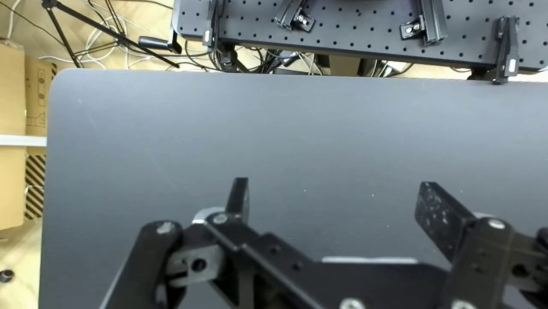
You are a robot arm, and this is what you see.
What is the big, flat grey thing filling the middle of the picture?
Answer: a grey tabletop
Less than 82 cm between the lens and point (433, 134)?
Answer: Yes.
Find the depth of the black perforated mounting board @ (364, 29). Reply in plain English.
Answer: The depth is 59.1 cm.
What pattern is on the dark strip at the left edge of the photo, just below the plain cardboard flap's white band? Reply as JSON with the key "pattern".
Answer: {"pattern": "diagonal stripes"}
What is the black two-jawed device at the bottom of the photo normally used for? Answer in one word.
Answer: Gripping
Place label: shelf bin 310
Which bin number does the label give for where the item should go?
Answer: bin 310
